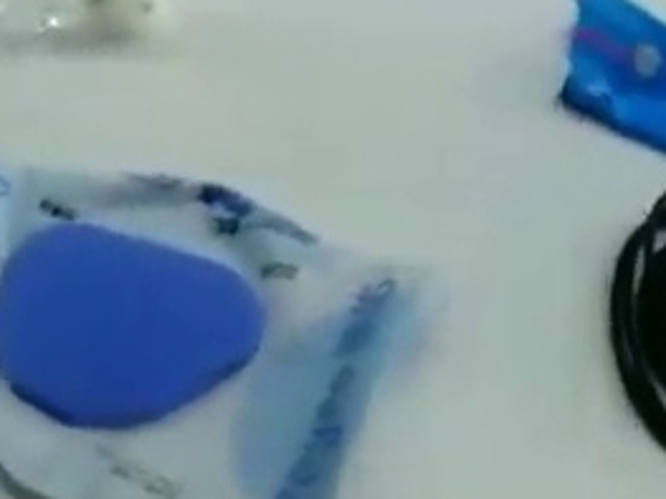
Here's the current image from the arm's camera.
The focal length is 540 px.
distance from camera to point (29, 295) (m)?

approx. 0.18 m

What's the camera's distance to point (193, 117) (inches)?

approx. 10 in

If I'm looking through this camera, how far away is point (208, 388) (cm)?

approx. 16 cm

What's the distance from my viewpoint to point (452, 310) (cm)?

approx. 18 cm

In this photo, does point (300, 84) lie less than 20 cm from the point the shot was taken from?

no

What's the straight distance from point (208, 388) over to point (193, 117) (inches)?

approx. 6 in

